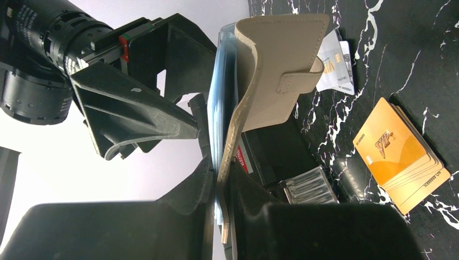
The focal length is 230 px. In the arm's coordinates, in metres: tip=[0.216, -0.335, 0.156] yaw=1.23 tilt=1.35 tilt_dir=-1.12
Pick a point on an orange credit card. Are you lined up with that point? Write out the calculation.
Orange credit card: pixel (389, 147)
Spot straight below the gripper: (438, 90)
Gap right in the picture ~ 0.044 m, after correcting for the viewing angle (in raw pixels, the point is left of the landing spot)
Gap up in the picture ~ -0.052 m
Picture right, in the arm's axes = (cos(yaw), sin(yaw)) = (cos(1.23), sin(1.23)) = (0.334, 0.942)
Picture up, in the arm's axes = (-sin(yaw), cos(yaw)) = (-0.942, 0.334)
Move = gap right * picture right + gap up * picture up = 0.044 * (0.334, 0.942) + (-0.052) * (-0.942, 0.334) = (0.064, 0.024) m
New position = tip + move = (0.216, -0.335) + (0.064, 0.024) = (0.280, -0.311) m
Length of the move = sqrt(0.064**2 + 0.024**2) = 0.068 m
Lined up (within 0.02 m)? 0.068 >= 0.02, so no
